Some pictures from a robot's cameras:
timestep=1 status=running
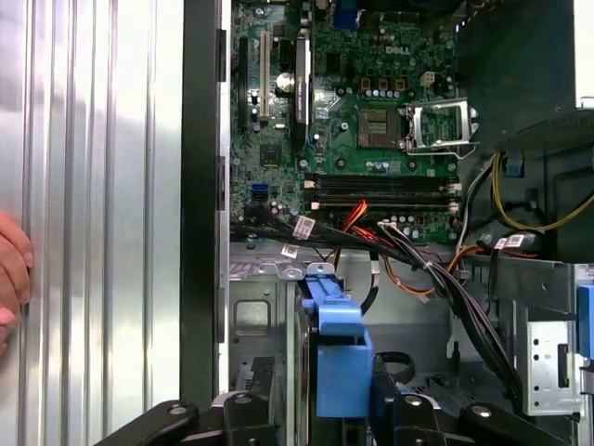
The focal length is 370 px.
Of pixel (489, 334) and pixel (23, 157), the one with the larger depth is pixel (23, 157).
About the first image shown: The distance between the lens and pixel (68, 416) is 363 millimeters.
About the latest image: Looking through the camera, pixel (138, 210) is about 373 millimeters away.
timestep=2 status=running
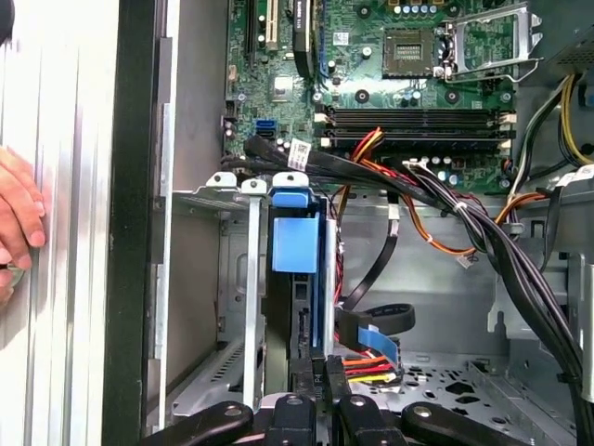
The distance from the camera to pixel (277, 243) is 177 millimeters.
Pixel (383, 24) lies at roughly 315 millimeters from the camera.
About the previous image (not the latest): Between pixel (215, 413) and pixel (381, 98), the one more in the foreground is pixel (215, 413).
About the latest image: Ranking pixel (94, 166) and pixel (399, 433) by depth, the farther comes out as pixel (94, 166).
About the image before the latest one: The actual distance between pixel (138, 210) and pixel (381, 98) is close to 274 millimeters.
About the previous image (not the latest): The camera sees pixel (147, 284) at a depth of 372 millimeters.
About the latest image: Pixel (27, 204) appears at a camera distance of 345 millimeters.
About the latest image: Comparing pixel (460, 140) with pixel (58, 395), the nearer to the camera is pixel (460, 140).
